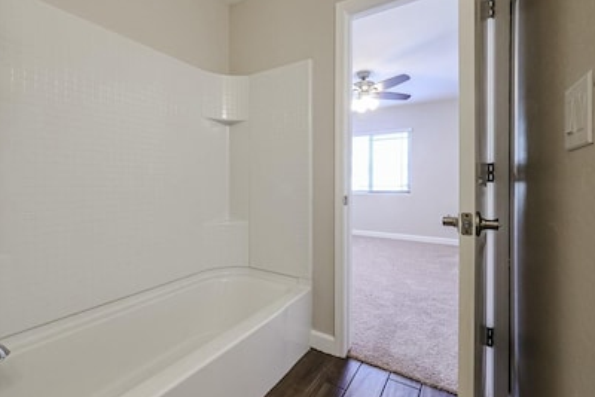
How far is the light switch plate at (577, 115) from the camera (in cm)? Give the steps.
Endpoints: (580, 78), (579, 148)
Actual size ≈ 12.9 cm
Size in the image = √((580 - 579)² + (148 - 78)²) = 70 px
Focal length ≈ 300 px
Depth = focal length · actual size / size in the image = 300 · 12.9 / 70 = 55.3 cm
